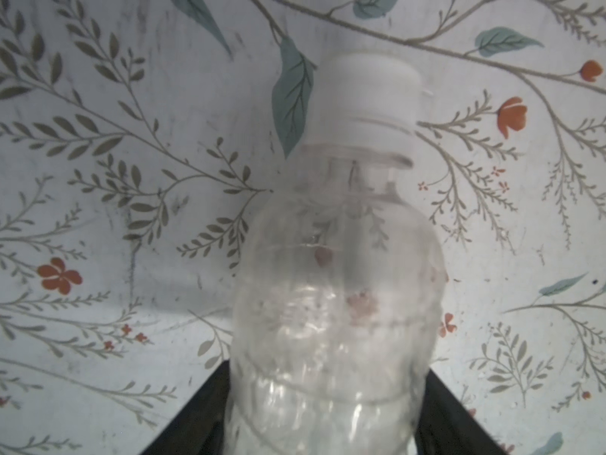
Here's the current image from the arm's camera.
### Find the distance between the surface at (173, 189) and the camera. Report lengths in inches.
4.2

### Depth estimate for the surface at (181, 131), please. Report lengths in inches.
4.0

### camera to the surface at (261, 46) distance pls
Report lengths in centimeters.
9.8

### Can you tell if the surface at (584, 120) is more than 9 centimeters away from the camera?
Yes.

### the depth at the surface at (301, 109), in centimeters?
10.2

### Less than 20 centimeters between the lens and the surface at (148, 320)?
Yes.

